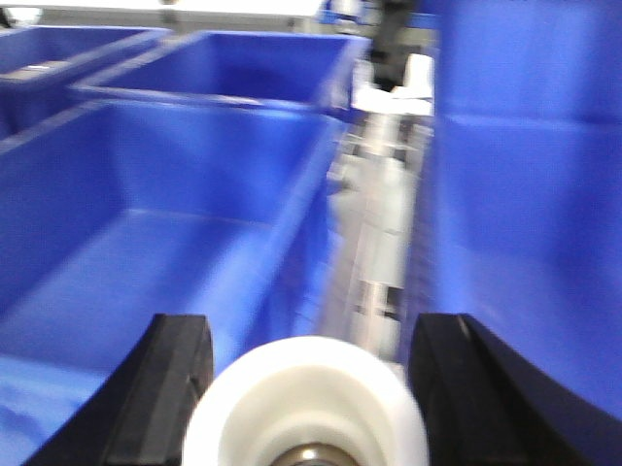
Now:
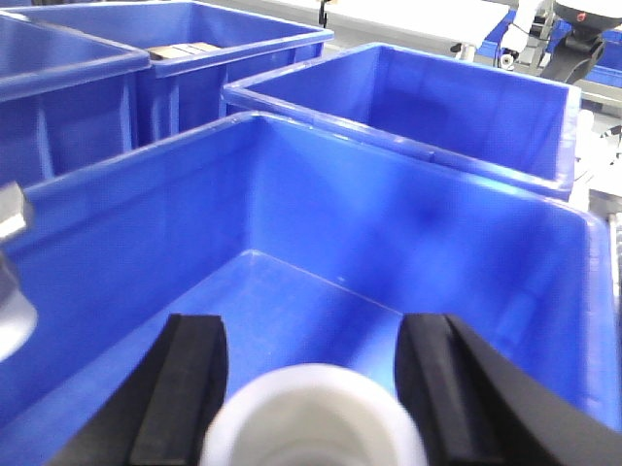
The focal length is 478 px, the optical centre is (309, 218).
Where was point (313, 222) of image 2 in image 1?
[170, 174]
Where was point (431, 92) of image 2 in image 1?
[261, 62]
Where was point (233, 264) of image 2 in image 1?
[119, 221]
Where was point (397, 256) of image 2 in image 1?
[234, 181]
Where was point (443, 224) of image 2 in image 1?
[254, 149]
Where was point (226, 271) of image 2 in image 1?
[115, 226]
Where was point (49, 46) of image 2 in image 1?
out of view
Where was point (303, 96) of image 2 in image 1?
[147, 85]
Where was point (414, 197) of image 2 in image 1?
[230, 135]
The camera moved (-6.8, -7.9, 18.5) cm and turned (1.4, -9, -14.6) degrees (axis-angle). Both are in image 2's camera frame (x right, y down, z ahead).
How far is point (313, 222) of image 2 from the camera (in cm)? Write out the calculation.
In image 1: (170, 174)
Lens distortion: small
Without the rotation = (170, 174) rotated by (-1.4, 9, 14.6) degrees = (261, 164)
Disparity in y = 164 - 222 = -58 px
Pixels from centre = 164 - 218 = -54 px
Depth = (focal length · move down - pixels from centre · move ahead) / disparity = (478 · (-7.9) - (-54) · 18.5) / (-58) = (-3776.2 - (-999)) / (-58) = -2777.2 / (-58) = 47.9 cm
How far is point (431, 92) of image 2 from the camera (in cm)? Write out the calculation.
In image 1: (261, 62)
Lens distortion: small
Without the rotation = (261, 62) rotated by (-1.4, 9, 14.6) degrees = (375, 77)
Disparity in x = 375 - 431 = -56 px
Pixels from centre = 375 - 309 = 66 px
Depth = (focal length · move right - pixels from centre · move ahead) / disparity = (478 · (-6.8) - 66 · 18.5) / (-56) = (-3250.4 - 1221) / (-56) = -4471.4 / (-56) = 79.8 cm
